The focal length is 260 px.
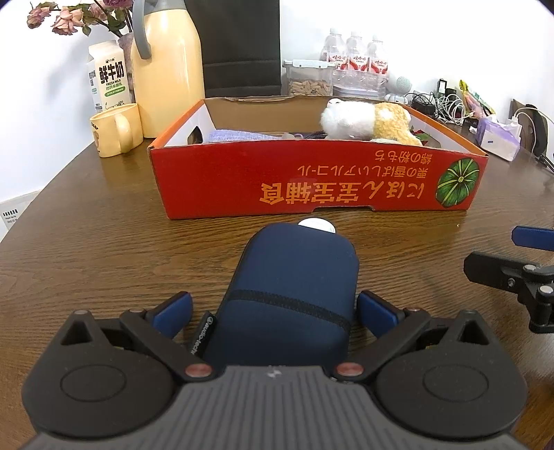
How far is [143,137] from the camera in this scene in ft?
1.440

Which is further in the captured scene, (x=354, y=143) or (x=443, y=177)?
(x=443, y=177)

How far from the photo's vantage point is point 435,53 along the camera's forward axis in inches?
22.79

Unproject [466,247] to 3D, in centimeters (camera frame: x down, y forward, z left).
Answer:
(1.5, 19.5, -18.1)

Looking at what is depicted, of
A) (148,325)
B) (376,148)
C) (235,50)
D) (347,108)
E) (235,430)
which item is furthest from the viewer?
(235,50)

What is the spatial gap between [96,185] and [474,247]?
0.469 meters

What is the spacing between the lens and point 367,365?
61mm

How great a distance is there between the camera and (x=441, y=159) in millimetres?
196

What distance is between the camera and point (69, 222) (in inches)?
9.18

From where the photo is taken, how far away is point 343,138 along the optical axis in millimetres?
301

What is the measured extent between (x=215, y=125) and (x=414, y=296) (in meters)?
0.369

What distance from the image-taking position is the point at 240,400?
4.8cm

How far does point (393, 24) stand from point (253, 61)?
18.43 inches

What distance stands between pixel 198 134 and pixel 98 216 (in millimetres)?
160

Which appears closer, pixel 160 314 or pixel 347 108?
pixel 160 314

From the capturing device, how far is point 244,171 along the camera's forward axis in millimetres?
199

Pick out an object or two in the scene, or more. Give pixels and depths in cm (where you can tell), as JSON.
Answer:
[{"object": "red cardboard box", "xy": [312, 187], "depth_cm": 21.2}, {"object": "navy zip pouch", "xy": [294, 277], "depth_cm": 13.0}, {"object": "yellow thermos", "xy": [166, 66], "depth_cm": 35.4}, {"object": "lilac cloth", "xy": [239, 136]}, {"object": "milk carton", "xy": [109, 78], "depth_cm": 39.7}, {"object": "yellow mug", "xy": [116, 130], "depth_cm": 35.5}]

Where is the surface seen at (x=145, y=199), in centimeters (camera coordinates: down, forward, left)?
(-3.5, 26.2, 14.4)
